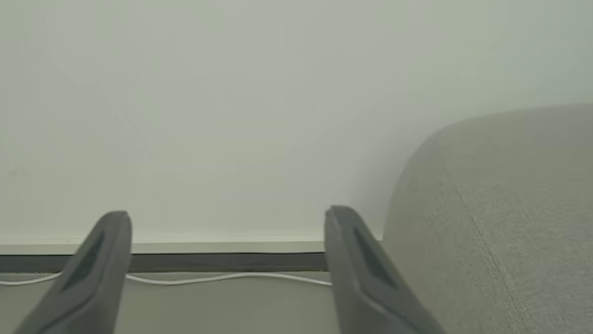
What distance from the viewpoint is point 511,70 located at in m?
0.670

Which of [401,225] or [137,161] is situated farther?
[137,161]

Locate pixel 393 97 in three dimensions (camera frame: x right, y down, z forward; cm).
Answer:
(12.9, -9.4, 69.0)

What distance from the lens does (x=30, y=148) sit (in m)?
0.726

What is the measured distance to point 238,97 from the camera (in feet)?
2.257

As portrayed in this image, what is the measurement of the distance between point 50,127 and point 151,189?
0.612 ft

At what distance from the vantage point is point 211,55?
0.653 metres

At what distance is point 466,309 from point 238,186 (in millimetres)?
469

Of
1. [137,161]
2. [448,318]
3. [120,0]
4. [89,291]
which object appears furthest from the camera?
[137,161]

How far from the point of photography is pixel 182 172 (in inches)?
29.68

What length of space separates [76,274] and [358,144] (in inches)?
25.92

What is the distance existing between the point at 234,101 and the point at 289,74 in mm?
87

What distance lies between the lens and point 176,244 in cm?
82.0

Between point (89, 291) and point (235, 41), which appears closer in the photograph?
point (89, 291)

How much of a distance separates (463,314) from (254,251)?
0.506 metres

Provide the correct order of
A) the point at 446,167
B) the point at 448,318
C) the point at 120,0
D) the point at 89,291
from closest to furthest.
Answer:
the point at 89,291
the point at 448,318
the point at 446,167
the point at 120,0

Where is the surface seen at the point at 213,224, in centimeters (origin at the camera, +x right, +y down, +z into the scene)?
(-14.3, 10.0, 81.2)

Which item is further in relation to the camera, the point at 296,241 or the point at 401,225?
the point at 296,241

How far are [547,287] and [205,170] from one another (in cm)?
52.9

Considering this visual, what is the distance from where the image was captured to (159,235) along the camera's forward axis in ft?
2.702

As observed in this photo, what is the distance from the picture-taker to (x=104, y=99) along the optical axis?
2.249 feet

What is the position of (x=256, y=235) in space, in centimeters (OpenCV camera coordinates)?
(-7.0, 11.8, 82.3)

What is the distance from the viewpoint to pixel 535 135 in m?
0.472
